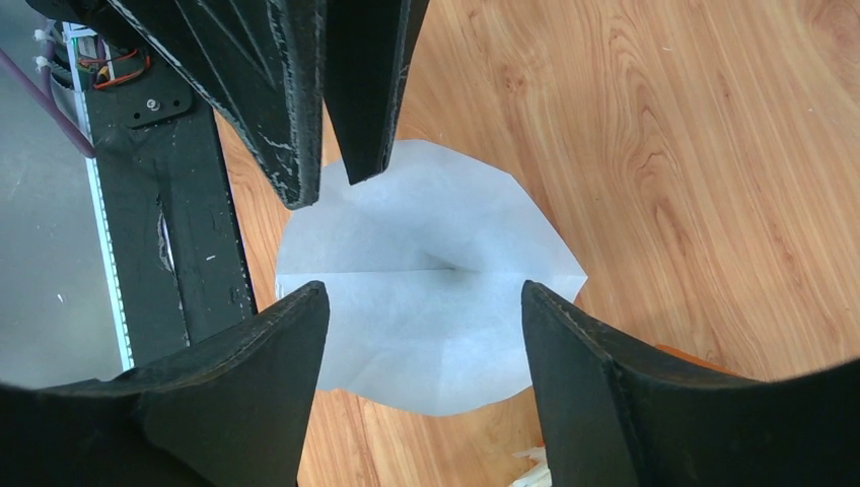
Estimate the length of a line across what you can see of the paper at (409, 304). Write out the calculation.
True size: about 10.5 cm
Edges: (364, 397), (481, 162)
Size in pixels = sqrt((481 - 364)^2 + (397 - 162)^2) = 263 px
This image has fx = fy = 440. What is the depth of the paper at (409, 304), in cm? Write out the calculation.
Depth = focal length * true size / size in pixels = 440 * 10.5 / 263 = 17.6 cm
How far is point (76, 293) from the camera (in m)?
0.399
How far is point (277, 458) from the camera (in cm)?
10.0
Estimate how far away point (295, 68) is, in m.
0.096
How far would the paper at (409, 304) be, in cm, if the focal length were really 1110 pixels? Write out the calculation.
Depth = focal length * true size / size in pixels = 1110 * 10.5 / 263 = 44.3 cm
